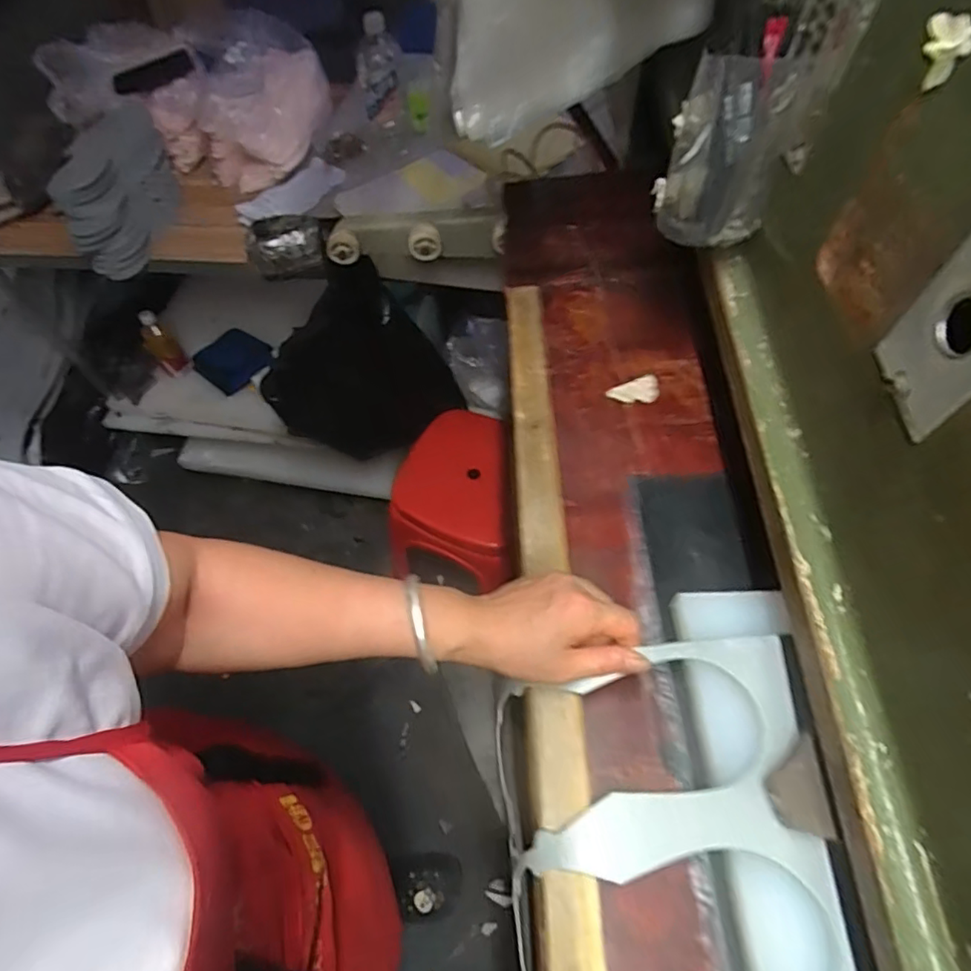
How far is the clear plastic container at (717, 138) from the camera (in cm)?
42.0
